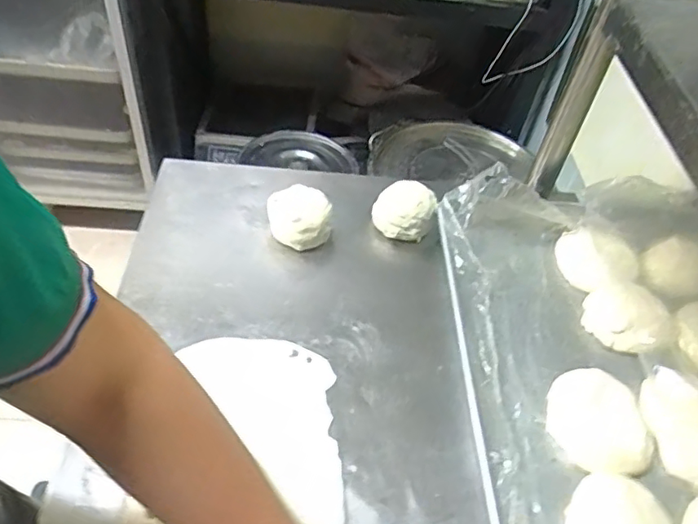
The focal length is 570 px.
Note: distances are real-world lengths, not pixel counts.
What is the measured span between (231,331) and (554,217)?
42.0 cm

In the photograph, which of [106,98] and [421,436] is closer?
[421,436]

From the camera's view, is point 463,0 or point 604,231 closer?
point 604,231

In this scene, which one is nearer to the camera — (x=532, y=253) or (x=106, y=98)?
(x=532, y=253)

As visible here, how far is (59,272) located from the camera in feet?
0.90

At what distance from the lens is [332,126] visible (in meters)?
2.03

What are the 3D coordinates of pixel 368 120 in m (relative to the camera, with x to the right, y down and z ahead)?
(0.065, -0.470, 1.906)

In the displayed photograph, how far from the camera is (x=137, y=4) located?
4.397 feet

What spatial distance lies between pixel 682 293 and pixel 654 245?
72 mm

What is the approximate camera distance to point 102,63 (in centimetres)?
142.6

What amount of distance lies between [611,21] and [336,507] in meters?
0.57

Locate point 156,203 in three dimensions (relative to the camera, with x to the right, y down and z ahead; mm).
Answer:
(-246, -74, 739)

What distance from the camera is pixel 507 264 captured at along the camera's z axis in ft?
2.31

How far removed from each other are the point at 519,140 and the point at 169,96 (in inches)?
38.08

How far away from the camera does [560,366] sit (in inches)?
24.37

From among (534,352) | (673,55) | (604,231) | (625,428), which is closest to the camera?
(673,55)

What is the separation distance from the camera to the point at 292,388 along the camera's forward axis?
576 millimetres

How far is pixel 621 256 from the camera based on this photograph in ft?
2.30

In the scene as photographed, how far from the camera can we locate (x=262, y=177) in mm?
777

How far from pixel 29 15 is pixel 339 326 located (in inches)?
50.00

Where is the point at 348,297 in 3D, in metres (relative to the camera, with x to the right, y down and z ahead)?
(0.000, 0.041, 0.670)

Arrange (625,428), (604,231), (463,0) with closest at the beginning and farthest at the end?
(625,428) < (604,231) < (463,0)

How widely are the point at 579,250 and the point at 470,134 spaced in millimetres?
981
